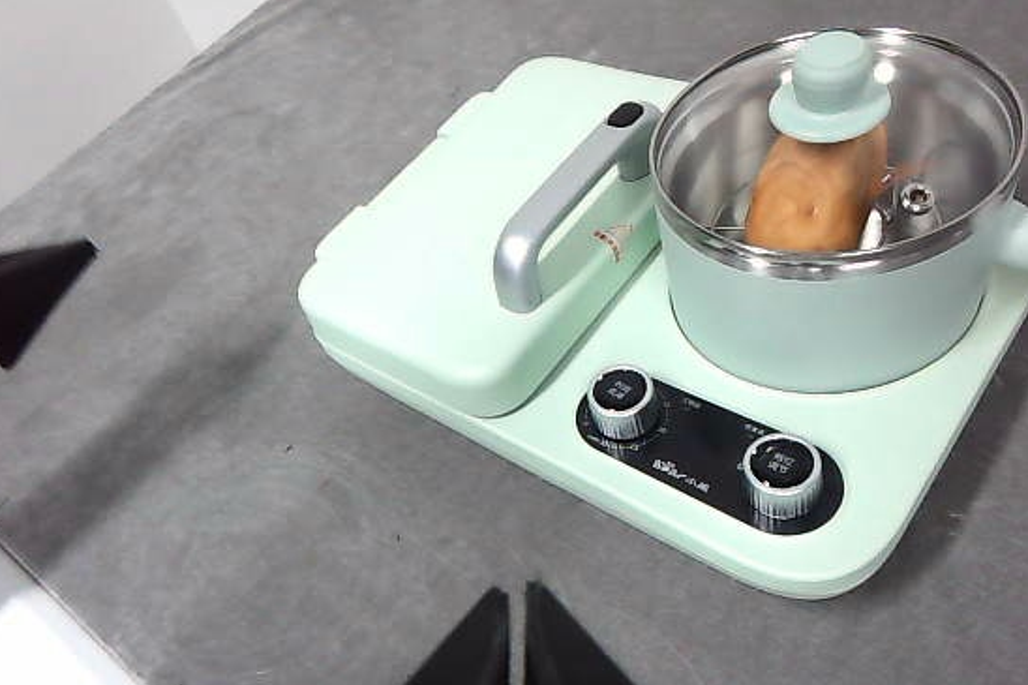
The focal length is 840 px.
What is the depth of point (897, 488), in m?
0.368
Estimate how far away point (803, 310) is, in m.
0.360
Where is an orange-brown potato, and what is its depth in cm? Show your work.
Pixel: (816, 190)
Endpoints: (755, 187), (880, 187)
Size in pixels = 880 − 755 = 125 px
Actual size ≈ 5.7 cm
Distance from the camera = focal length × actual size ÷ size in pixels = 840 × 5.7 ÷ 125 = 38.3 cm
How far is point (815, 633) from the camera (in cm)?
39.5
